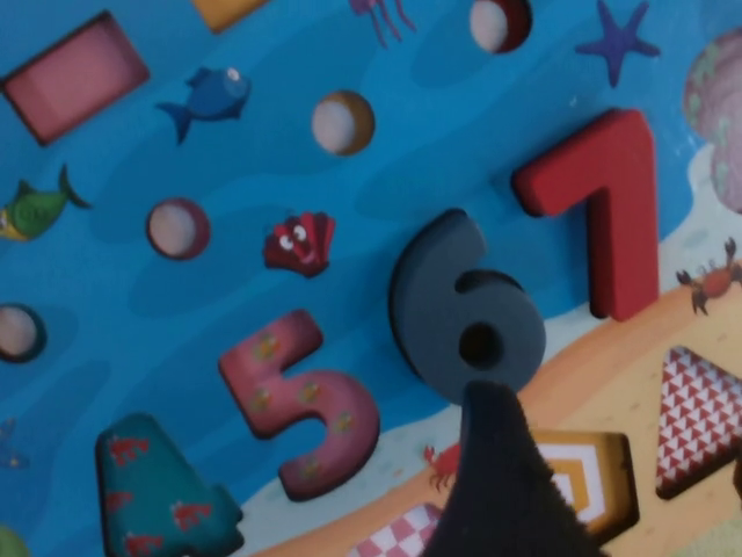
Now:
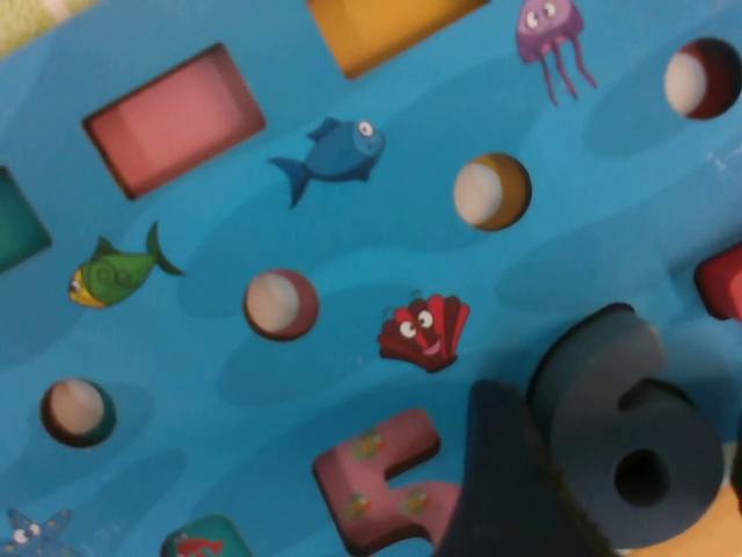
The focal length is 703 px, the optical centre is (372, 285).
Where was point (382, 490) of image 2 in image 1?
[280, 384]
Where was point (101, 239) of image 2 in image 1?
[21, 182]
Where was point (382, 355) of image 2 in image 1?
[267, 266]
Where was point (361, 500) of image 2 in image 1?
[264, 395]
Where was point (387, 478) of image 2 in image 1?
[283, 371]
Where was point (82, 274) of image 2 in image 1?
[7, 212]
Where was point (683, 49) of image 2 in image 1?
[490, 3]
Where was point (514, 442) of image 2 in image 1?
on the gripper
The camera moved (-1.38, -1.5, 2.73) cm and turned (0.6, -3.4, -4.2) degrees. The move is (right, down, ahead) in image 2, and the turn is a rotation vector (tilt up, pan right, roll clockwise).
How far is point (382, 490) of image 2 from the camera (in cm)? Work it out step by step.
Same point in image 1: (280, 384)
Lens distortion: small
With the camera's turn undone = (280, 384) rotated by (-0.6, 3.4, 4.2) degrees = (315, 385)
Parallax in y = 385 - 490 = -105 px
Pixels from centre = 385 - 285 = 100 px
Depth = (focal length * move down - pixels from centre * move ahead) / parallax = (703 * (-1.5) - 100 * 2.73) / (-105) = (-1054.5 - 273) / (-105) = -1327.5 / (-105) = 12.6 cm
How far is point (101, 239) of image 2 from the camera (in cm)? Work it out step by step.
Same point in image 1: (21, 182)
Lens distortion: small
With the camera's turn undone = (21, 182) rotated by (-0.6, 3.4, 4.2) degrees = (80, 169)
Parallax in y = 169 - 239 = -70 px
Pixels from centre = 169 - 285 = -116 px
Depth = (focal length * move down - pixels from centre * move ahead) / parallax = (703 * (-1.5) - (-116) * 2.73) / (-70) = (-1054.5 - (-316.68)) / (-70) = -737.82 / (-70) = 10.5 cm
